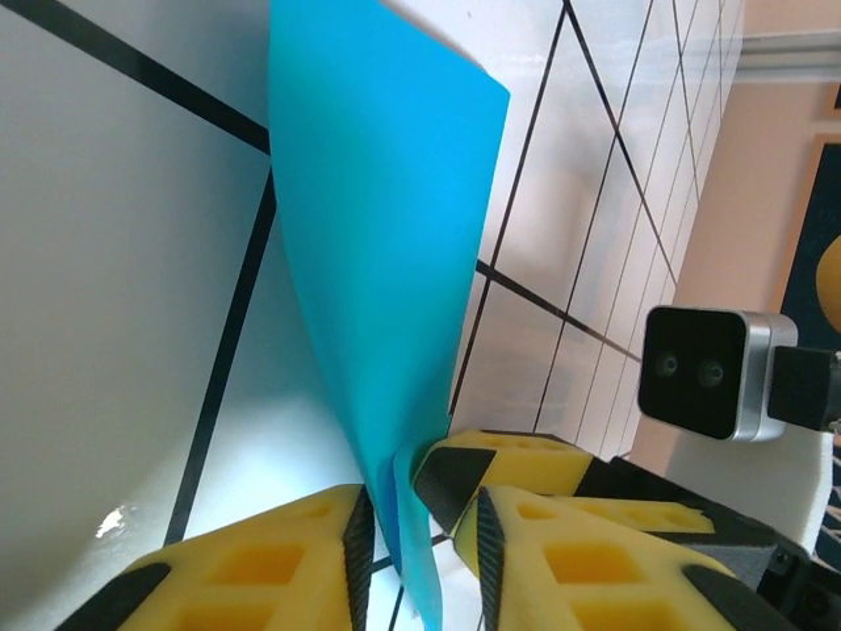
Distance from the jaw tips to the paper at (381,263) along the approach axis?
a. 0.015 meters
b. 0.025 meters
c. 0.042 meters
c
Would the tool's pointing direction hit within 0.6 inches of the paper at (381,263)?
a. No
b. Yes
a
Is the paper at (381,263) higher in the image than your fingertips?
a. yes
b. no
a
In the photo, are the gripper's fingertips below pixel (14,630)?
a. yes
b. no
b
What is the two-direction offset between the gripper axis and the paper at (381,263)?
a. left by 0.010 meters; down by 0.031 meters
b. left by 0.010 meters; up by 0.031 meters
b
